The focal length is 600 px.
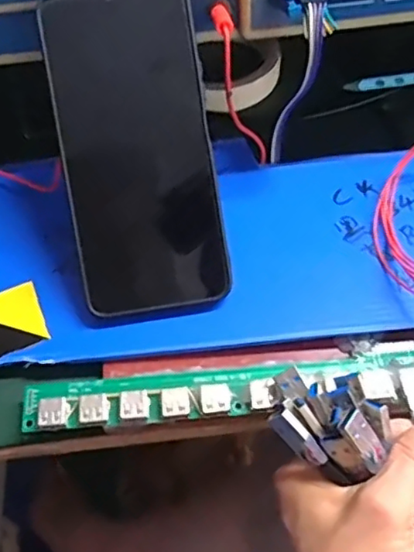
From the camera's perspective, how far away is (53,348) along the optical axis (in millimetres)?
306

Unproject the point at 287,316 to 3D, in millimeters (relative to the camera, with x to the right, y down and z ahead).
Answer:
(42, 21, 313)

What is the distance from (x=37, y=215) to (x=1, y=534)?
1.095 feet

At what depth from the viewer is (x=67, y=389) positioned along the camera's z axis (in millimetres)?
294

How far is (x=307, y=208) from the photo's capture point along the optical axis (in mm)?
349

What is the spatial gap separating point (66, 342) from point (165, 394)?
0.202ft

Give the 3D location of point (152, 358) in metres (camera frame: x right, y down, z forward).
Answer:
(-0.028, 0.043, 0.306)

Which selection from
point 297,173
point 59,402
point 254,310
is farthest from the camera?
point 297,173

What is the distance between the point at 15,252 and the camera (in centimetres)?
34.3

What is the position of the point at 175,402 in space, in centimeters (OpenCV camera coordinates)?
(-1.5, 6.1, 28.5)

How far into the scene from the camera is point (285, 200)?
35.2cm

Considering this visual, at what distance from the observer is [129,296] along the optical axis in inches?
12.06

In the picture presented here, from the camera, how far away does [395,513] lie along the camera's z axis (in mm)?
240

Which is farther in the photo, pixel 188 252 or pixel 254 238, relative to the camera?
pixel 254 238

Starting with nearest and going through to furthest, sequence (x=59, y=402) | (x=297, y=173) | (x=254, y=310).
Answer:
(x=59, y=402) → (x=254, y=310) → (x=297, y=173)

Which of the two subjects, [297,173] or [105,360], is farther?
[297,173]

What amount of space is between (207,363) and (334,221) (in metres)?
0.111

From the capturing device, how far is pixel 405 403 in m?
0.285

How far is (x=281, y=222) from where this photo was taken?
1.127 ft

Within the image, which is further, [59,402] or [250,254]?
[250,254]

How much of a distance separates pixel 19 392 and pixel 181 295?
9.8 centimetres

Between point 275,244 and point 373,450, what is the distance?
12.6 centimetres

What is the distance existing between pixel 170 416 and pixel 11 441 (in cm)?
8.2
